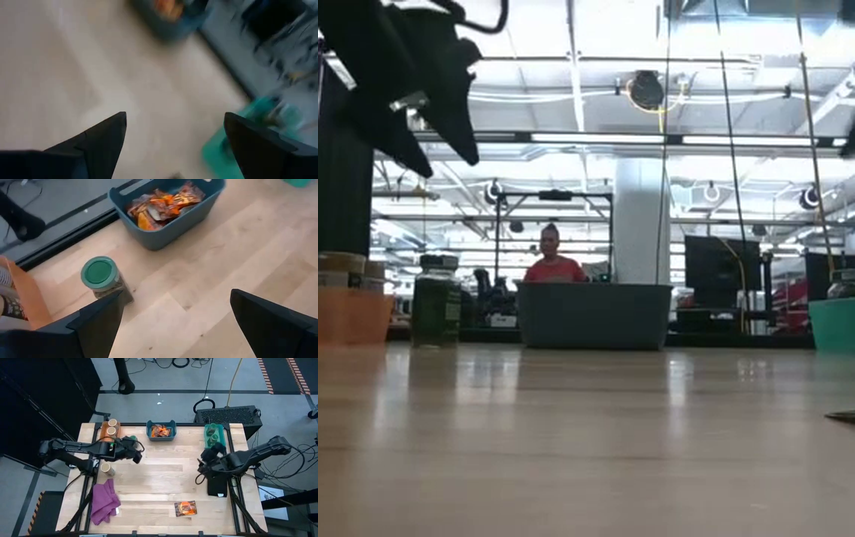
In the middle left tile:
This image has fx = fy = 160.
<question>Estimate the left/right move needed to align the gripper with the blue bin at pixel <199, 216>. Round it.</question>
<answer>Right 0.07 m</answer>
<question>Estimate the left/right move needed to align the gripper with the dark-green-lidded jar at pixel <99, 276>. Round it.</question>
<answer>Left 0.08 m</answer>
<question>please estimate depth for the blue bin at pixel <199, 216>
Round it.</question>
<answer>0.33 m</answer>
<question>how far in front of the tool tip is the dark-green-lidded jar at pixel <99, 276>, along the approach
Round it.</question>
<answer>0.09 m</answer>
